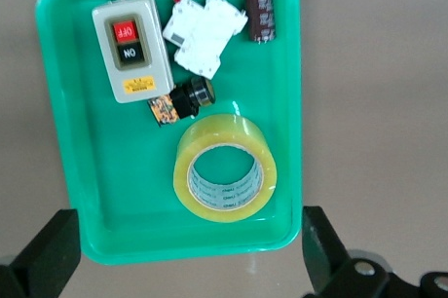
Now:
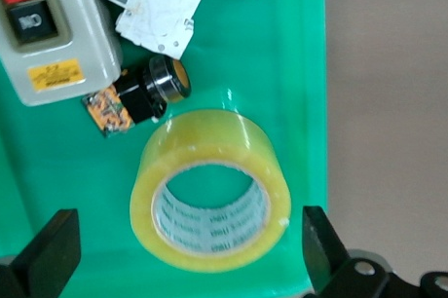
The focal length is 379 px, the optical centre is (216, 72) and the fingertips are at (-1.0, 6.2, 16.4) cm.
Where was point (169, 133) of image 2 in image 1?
[200, 126]
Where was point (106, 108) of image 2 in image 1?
[162, 108]
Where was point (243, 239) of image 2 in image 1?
[245, 200]
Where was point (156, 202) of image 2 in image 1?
[190, 170]
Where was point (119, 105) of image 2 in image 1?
[171, 106]
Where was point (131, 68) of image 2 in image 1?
[179, 84]
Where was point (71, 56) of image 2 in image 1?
[149, 74]
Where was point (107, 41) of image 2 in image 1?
[169, 66]
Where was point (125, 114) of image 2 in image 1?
[174, 112]
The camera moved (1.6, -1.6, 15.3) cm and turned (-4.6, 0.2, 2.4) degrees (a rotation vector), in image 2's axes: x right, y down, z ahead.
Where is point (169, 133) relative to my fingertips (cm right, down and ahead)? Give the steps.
In image 1: (200, 126)
Lens distortion: small
Without the rotation = (200, 126) rotated by (4.6, -0.2, -2.4) degrees = (200, 96)
Disparity in y = 96 − 133 = -37 px
Pixels from centre = 96 − 72 = 24 px
Depth = (focal length × move down − pixels from centre × move ahead) ÷ disparity = (379 × (-1.6) − 24 × 15.3) ÷ (-37) = (-606.4 − 367.2) ÷ (-37) = -973.6 ÷ (-37) = 26.3 cm
Right of the camera = (x − centre x) × depth ÷ focal length = (169 − 216) × 26.3 ÷ 379 = -3.3 cm
Down from the camera = (y − centre y) × depth ÷ focal length = (133 − 72) × 26.3 ÷ 379 = 4.2 cm
Offset = (right, down, depth) − fingertips = (-3.3, 4.2, 26.3) − (-1.0, 6.2, 16.4) = (-2.3, -2.0, 9.9) cm
Between the fingers? no
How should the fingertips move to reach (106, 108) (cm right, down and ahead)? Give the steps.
In image 1: (162, 108)
Lens distortion: small
Without the rotation = (162, 108) rotated by (4.6, -0.2, -2.4) degrees = (162, 80)
Disparity in x = 162 − 106 = 56 px
Pixels from centre = 162 − 216 = -54 px
Depth = (focal length × move right − pixels from centre × move ahead) ÷ disparity = (379 × 1.6 − (-54) × 15.3) ÷ 56 = (606.4 − (-826.2)) ÷ 56 = 1432.6 ÷ 56 = 25.6 cm
Right of the camera = (x − centre x) × depth ÷ focal length = (106 − 216) × 25.6 ÷ 379 = -7.4 cm
Down from the camera = (y − centre y) × depth ÷ focal length = (108 − 72) × 25.6 ÷ 379 = 2.4 cm
Offset = (right, down, depth) − fingertips = (-7.4, 2.4, 25.6) − (-1.0, 6.2, 16.4) = (-6.4, -3.8, 9.2) cm
Between the fingers? no
